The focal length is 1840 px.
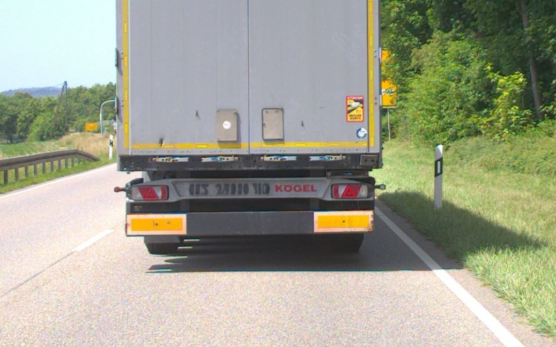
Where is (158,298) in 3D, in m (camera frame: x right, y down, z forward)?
(-0.99, 1.04, 15.34)

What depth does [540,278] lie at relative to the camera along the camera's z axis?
15.7 meters

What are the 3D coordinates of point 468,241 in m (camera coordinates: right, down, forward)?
(2.12, 0.76, 20.41)

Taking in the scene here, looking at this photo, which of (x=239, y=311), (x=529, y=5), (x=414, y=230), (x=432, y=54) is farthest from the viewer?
(x=432, y=54)

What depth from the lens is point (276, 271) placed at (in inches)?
702

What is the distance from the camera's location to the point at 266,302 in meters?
15.0

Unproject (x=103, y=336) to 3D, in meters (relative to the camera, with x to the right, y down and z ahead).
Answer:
(-1.21, 1.13, 12.85)

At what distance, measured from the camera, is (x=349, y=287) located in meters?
16.4

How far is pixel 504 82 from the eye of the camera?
58.7 metres

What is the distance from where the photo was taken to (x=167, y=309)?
14.5 metres

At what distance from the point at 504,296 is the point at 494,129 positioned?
43370 mm

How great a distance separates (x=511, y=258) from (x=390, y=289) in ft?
6.14

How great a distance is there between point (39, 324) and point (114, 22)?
416 centimetres

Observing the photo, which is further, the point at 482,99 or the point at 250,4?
the point at 482,99

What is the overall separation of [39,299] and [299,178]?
18.6 feet

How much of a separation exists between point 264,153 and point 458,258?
139 inches

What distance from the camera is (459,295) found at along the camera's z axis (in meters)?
15.6

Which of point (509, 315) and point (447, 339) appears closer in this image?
point (447, 339)

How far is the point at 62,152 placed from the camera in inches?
2223

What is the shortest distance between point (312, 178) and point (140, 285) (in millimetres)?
4334

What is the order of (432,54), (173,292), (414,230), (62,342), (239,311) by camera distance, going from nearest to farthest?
(62,342), (239,311), (173,292), (414,230), (432,54)

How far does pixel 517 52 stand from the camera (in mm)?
57893

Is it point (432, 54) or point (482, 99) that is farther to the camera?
point (432, 54)
